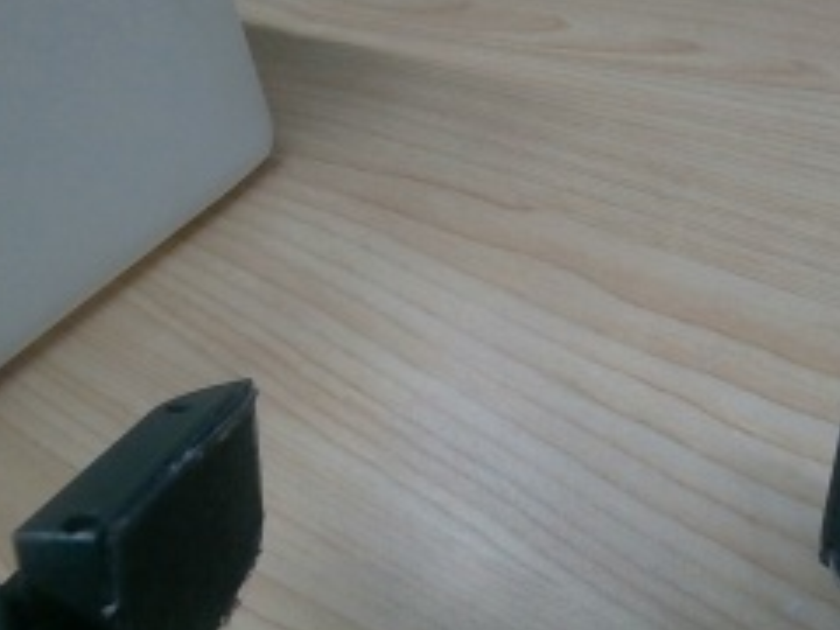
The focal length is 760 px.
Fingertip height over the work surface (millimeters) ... 31
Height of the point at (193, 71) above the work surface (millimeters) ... 39
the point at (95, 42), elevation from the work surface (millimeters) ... 56
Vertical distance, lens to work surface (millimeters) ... 121
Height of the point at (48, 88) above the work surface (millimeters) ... 53
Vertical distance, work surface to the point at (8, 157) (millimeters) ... 45
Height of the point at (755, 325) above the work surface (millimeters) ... 0
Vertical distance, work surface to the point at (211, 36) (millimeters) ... 44
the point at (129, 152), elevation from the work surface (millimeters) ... 31
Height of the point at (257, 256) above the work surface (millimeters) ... 0
